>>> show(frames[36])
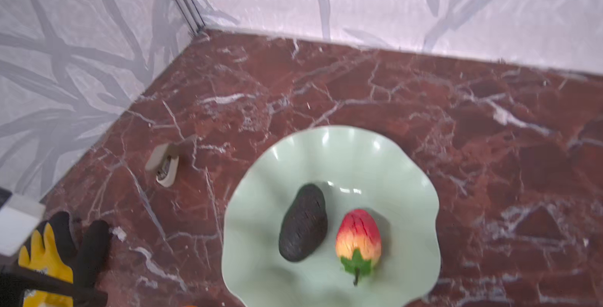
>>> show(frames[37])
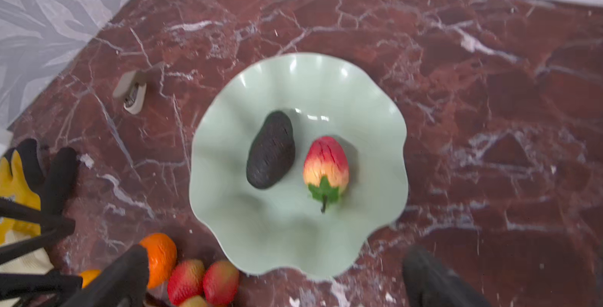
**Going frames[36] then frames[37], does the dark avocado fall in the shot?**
No

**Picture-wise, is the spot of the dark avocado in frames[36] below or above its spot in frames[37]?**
Below

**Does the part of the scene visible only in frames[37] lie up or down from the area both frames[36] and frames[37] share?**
Down

